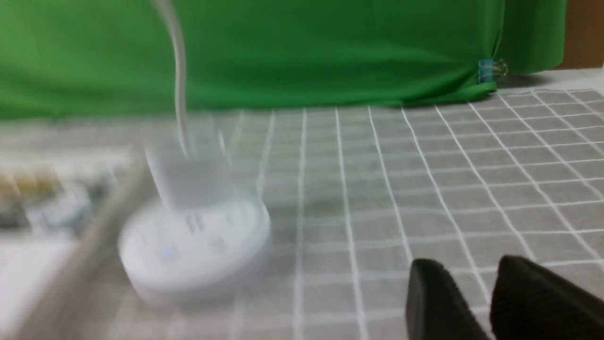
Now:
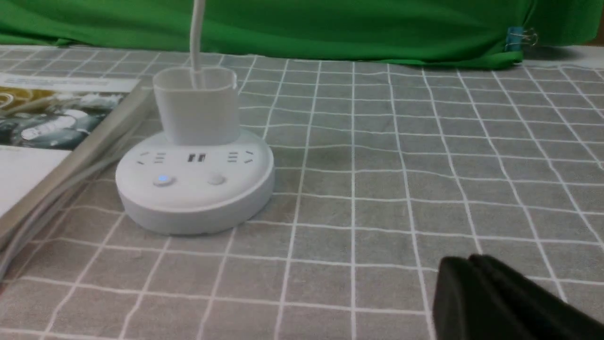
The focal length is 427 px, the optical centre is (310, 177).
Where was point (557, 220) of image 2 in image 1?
[551, 244]
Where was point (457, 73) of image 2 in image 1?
[436, 109]
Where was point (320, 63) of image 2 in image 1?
[304, 112]
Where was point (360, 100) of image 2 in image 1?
[346, 146]
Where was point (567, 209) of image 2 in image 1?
[560, 230]
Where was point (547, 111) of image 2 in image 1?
[527, 136]
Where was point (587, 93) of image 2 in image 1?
[562, 115]
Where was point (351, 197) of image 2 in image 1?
[349, 245]
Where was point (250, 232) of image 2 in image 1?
[254, 291]
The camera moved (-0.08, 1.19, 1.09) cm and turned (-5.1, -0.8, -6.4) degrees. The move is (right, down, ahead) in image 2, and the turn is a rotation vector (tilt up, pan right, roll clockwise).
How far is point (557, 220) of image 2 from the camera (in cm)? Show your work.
In image 1: (551, 244)
Lens distortion: small
Without the rotation = (551, 244) rotated by (5.1, 0.8, 6.4) degrees = (549, 232)
Disparity in y = 232 − 220 = 12 px
Pixels from centre = 232 − 177 = 55 px
Depth = (focal length × move down − pixels from centre × move ahead) ÷ disparity = (427 × 1.19 − 55 × 1.09) ÷ 12 = (508.13 − 59.95) ÷ 12 = 448.18 ÷ 12 = 37.3 cm
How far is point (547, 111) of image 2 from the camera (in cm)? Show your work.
In image 1: (527, 136)
Lens distortion: small
Without the rotation = (527, 136) rotated by (5.1, 0.8, 6.4) degrees = (542, 122)
Disparity in y = 122 − 111 = 11 px
Pixels from centre = 122 − 177 = -55 px
Depth = (focal length × move down − pixels from centre × move ahead) ÷ disparity = (427 × 1.19 − (-55) × 1.09) ÷ 11 = (508.13 − (-59.95)) ÷ 11 = 568.08 ÷ 11 = 51.6 cm
